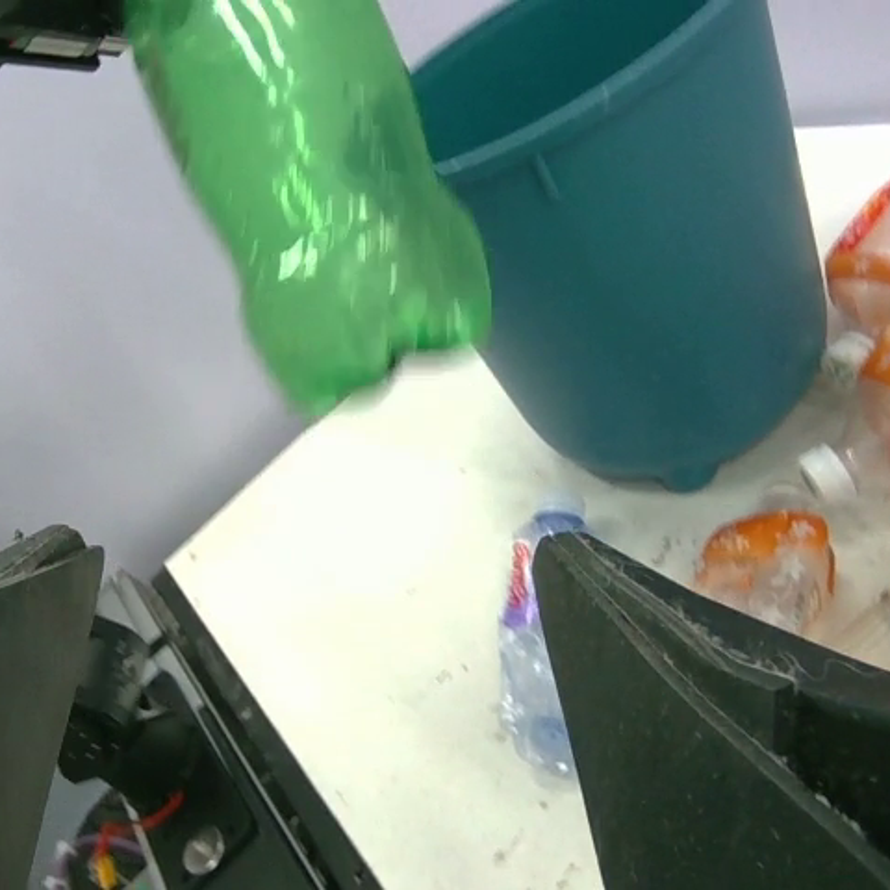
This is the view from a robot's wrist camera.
Query: Starting from the middle of the photo, should the arm slide left or right to avoid the teal bin located at (605, 106)?
Result: left
Query: If the robot turned its wrist camera as little as possible so that the teal bin located at (605, 106) just slipped out of view, would it turn right or left?
Result: left
